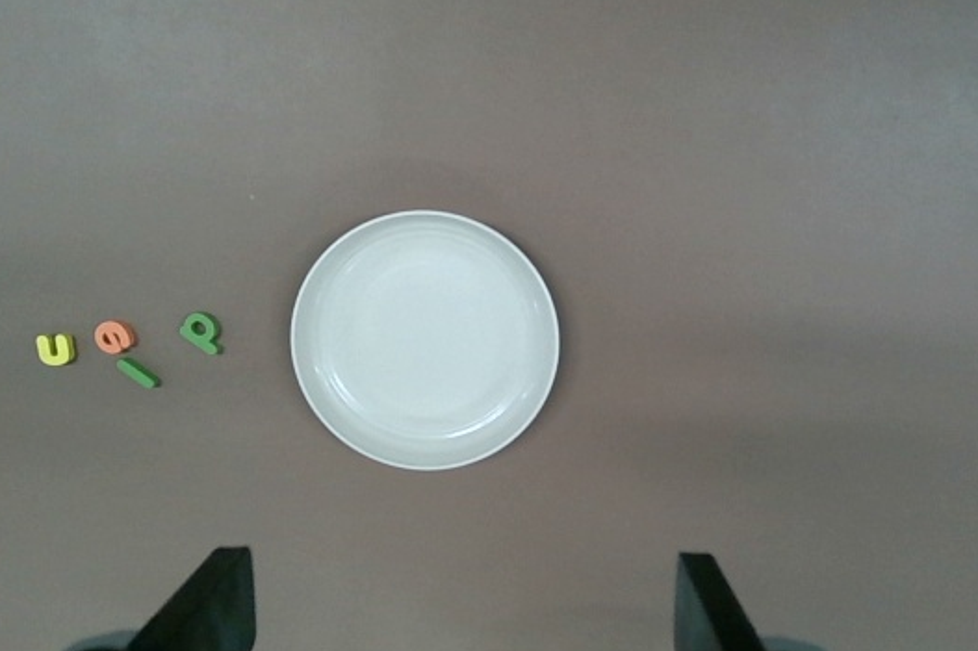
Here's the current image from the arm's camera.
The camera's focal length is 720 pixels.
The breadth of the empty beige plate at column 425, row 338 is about 20 cm.
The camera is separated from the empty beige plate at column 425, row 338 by 55 cm.
